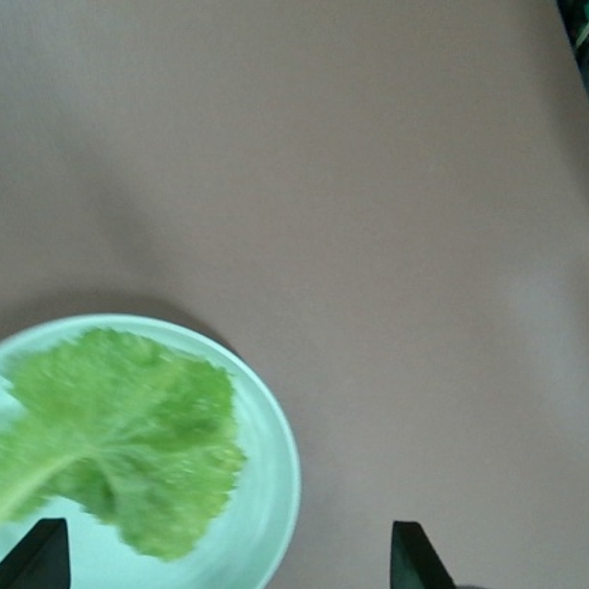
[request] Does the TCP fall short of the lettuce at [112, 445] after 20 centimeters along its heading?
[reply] Nope
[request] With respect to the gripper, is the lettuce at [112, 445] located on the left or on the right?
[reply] Left
